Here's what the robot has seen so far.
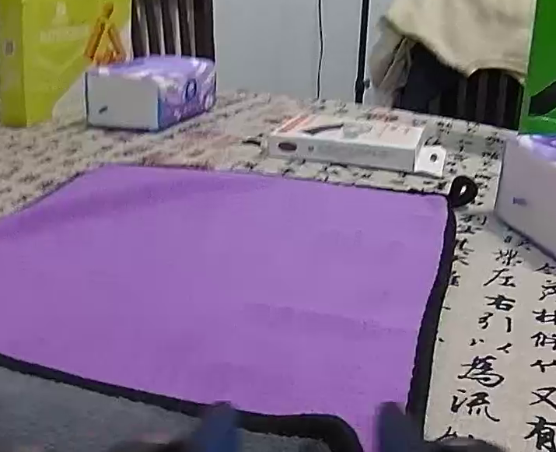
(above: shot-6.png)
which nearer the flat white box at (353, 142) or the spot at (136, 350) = spot at (136, 350)
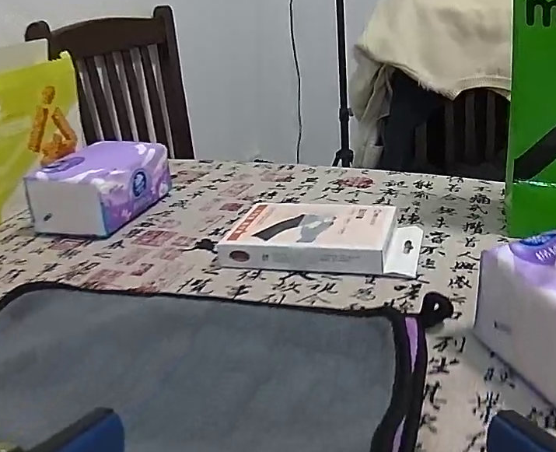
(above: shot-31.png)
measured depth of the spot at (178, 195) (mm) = 660
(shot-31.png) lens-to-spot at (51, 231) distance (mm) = 559
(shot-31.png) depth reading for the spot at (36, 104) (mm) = 647
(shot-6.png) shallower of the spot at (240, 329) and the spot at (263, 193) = spot at (240, 329)
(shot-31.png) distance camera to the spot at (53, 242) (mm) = 550
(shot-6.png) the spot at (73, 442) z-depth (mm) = 160
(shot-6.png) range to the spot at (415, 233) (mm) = 353
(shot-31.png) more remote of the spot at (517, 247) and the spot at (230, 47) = spot at (230, 47)
